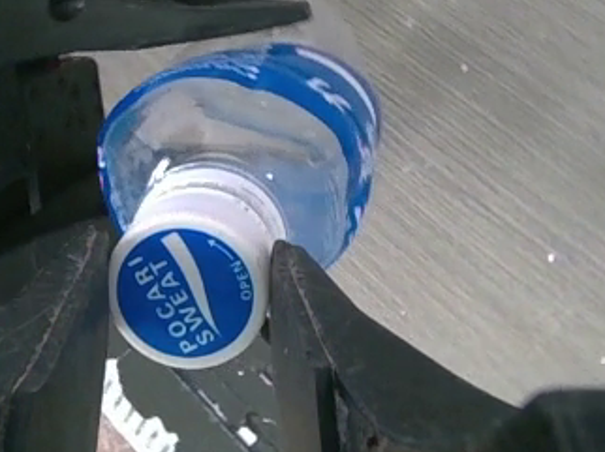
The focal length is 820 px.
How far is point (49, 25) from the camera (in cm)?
22.0
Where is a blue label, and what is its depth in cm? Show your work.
Position in the image: (186, 291)
Edge pixels: (117, 293), (254, 293)
Span in the image = 254 - 117 = 137 px
Physical span: about 2.4 cm
Depth = focal length * physical span / span in the image = 820 * 2.4 / 137 = 14.4 cm
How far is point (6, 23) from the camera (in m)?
0.211
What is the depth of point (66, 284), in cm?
11.5
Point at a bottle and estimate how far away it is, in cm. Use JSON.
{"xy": [243, 134], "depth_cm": 18.2}
